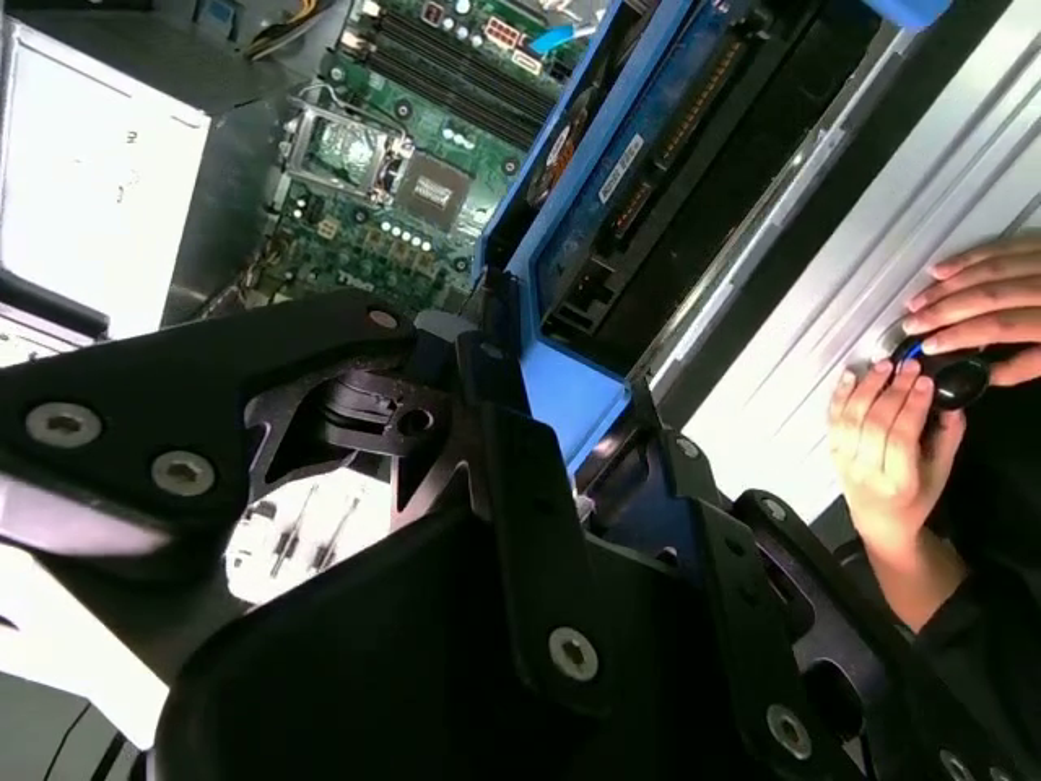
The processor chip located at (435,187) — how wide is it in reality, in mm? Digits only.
41
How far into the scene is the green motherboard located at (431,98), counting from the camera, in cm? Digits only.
38.7
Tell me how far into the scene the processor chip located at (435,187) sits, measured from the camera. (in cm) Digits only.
41.8
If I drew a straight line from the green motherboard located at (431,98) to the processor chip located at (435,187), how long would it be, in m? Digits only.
0.054
